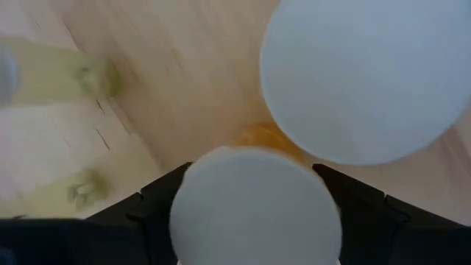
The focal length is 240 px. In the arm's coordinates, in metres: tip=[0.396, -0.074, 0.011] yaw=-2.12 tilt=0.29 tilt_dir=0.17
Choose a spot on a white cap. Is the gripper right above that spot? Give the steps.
White cap: pixel (254, 213)
Spot straight below the gripper: (258, 176)
Error right in the image: about 0.003 m
Error up in the image: about 0.003 m
Image right, in the arm's axes = (cos(yaw), sin(yaw)) = (cos(-2.12), sin(-2.12)) = (-0.522, -0.853)
Image up, in the arm's axes = (-sin(yaw), cos(yaw)) = (0.853, -0.522)
Move = error right * image right + error up * image up = 0.003 * (-0.522, -0.853) + 0.003 * (0.853, -0.522) = (0.001, -0.004) m
New position = tip + move = (0.396, -0.074) + (0.001, -0.004) = (0.397, -0.078) m
Distance to move = sqrt(0.001^2 + (-0.004)^2) = 0.004 m
Lined up (within 0.02 m)? 0.004 < 0.02, so yes
